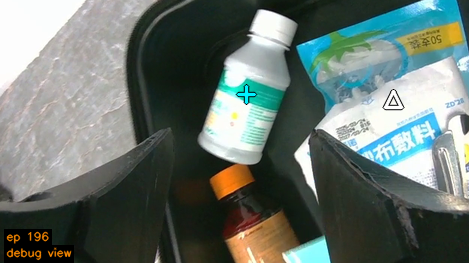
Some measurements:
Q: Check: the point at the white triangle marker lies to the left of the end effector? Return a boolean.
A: false
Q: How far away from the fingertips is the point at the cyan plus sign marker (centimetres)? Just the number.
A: 6.0
